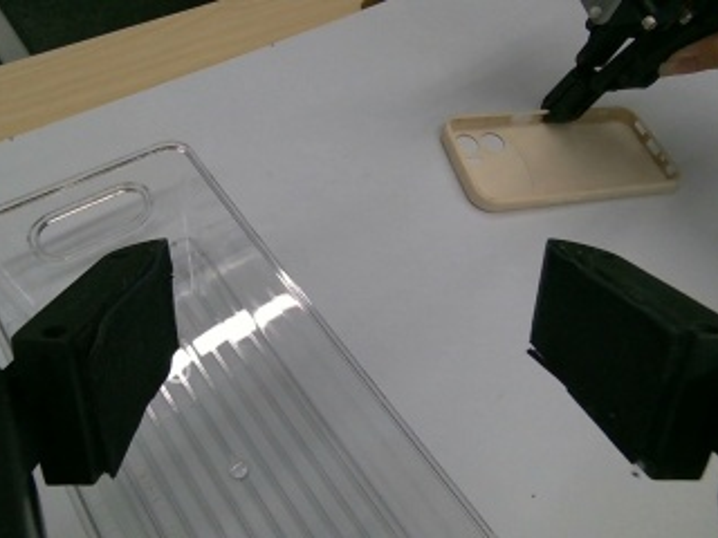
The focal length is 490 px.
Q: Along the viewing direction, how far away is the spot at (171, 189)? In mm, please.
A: 289mm
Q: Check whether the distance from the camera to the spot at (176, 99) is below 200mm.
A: No
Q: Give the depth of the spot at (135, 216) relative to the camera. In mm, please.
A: 275mm
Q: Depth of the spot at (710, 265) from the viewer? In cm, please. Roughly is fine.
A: 34cm
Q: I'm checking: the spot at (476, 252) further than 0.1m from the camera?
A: Yes
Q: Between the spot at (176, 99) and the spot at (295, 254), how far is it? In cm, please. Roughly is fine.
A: 15cm
